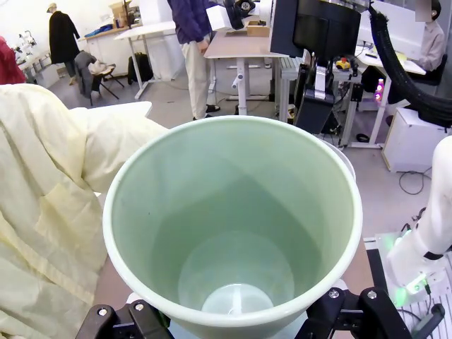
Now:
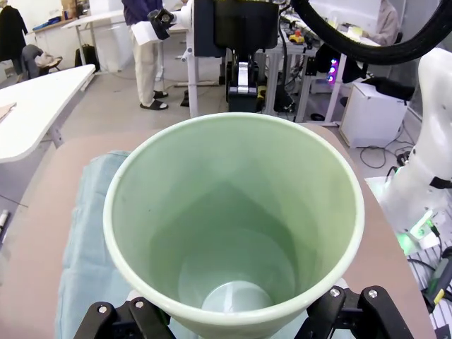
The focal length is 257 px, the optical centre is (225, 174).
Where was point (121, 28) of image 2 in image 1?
[174, 40]
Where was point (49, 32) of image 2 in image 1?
[102, 40]
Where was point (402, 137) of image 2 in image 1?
hidden
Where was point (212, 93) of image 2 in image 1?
[262, 108]
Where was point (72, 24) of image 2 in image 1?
[124, 35]
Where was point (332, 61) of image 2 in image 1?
[380, 80]
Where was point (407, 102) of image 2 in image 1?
[447, 130]
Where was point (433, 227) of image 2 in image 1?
[426, 285]
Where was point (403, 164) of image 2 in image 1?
hidden
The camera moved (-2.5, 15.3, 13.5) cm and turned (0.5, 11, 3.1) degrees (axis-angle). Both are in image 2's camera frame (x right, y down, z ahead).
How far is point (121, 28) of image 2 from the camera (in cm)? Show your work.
Same point in image 1: (174, 40)
Lens distortion: too large to triangulate
Depth by eye ~ 279.6 cm
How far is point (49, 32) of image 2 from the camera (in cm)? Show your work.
Same point in image 1: (102, 40)
Lens distortion: too large to triangulate
Depth by eye ~ 266.3 cm
